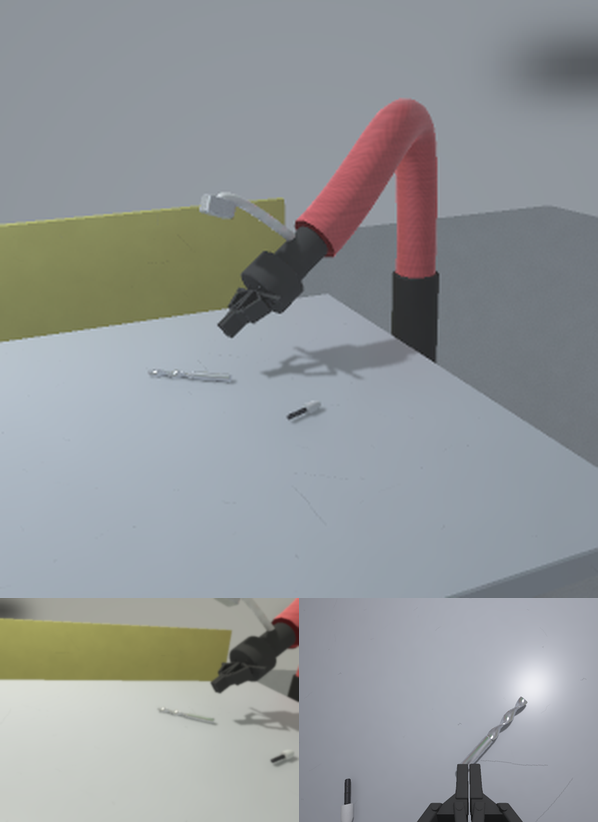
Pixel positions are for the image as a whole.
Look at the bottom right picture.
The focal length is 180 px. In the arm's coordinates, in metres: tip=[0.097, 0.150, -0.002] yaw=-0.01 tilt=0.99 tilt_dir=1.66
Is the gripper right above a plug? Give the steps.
Plug: at (347, 806)
Going straight down, the gripper lands at: (477, 775)
Offset right in the picture ≈ -0.153 m
Offset up in the picture ≈ -0.035 m
Picture right, in the arm's axes = (cos(yaw), sin(yaw)) = (cos(-0.01), sin(-0.01)) = (1.000, -0.010)
Picture up, in the arm's axes = (-sin(yaw), cos(yaw)) = (0.010, 1.000)
Move = offset right × picture right + offset up × picture up = -0.153 × (1.000, -0.010) + (-0.035) × (0.010, 1.000) = (-0.153, -0.033) m
New position = tip + move = (0.097, 0.150) + (-0.153, -0.033) = (-0.056, 0.117) m
Length of the move = √((-0.153)² + (-0.033)²) = 0.157 m
Lined up (within 0.02 m)? 0.157 ≥ 0.02, so no
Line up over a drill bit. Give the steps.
Drill bit: at (492, 734)
Going straight down, the gripper lands at: (477, 775)
Offset right in the picture ≈ 0.022 m
Offset up in the picture ≈ 0.046 m
Picture right, in the arm's axes = (cos(yaw), sin(yaw)) = (cos(-0.01), sin(-0.01)) = (1.000, -0.010)
Picture up, in the arm's axes = (-sin(yaw), cos(yaw)) = (0.010, 1.000)
Move = offset right × picture right + offset up × picture up = 0.022 × (1.000, -0.010) + 0.046 × (0.010, 1.000) = (0.022, 0.046) m
New position = tip + move = (0.097, 0.150) + (0.022, 0.046) = (0.119, 0.196) m
Length of the move = √(0.022² + 0.046²) = 0.051 m
Lined up to begin with (within 0.02 m)? 0.051 ≥ 0.02, so no
